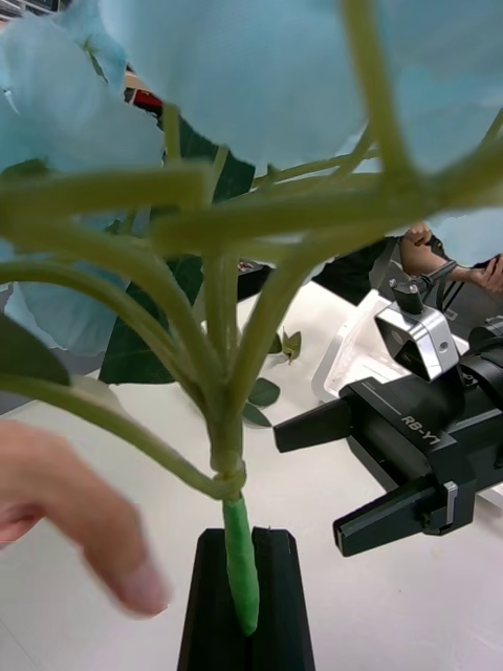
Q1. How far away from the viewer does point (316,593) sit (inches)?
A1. 16.1

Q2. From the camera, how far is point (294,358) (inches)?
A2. 29.2

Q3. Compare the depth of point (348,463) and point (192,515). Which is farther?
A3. point (348,463)

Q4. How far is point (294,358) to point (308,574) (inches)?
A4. 15.0

